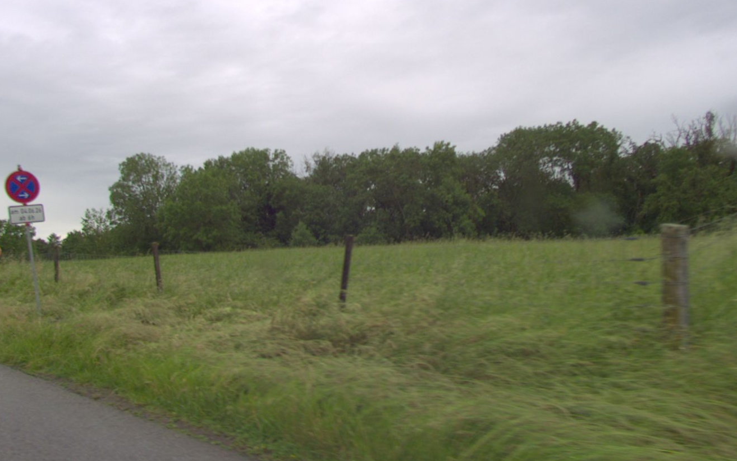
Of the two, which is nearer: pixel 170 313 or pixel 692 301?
pixel 692 301

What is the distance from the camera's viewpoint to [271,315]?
25.3 feet

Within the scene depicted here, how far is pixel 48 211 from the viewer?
9.94m

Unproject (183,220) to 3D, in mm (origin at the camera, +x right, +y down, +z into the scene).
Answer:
(-23805, -1207, 70352)

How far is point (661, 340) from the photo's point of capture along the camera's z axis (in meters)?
5.11

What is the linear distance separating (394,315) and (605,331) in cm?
224

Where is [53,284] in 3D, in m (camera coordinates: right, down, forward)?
(-7.66, 1.28, 13.02)

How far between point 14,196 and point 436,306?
8081 millimetres

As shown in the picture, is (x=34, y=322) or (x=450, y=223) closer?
(x=34, y=322)

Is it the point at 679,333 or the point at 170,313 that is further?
the point at 170,313

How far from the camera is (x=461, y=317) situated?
559cm

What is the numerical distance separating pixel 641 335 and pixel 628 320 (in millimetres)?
314

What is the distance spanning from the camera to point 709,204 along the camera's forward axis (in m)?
69.8

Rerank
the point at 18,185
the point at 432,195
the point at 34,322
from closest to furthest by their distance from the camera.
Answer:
1. the point at 34,322
2. the point at 18,185
3. the point at 432,195

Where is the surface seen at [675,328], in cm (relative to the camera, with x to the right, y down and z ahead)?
(252, 79, 484)

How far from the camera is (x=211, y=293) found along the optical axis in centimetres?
848

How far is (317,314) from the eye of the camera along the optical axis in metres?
7.09

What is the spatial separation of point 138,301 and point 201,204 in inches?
2577

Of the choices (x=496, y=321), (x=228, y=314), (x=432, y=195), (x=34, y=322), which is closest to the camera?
(x=496, y=321)

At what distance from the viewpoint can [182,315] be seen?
28.2 feet

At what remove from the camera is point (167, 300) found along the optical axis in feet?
30.2

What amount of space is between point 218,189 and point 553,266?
67747mm

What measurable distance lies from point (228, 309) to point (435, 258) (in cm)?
620
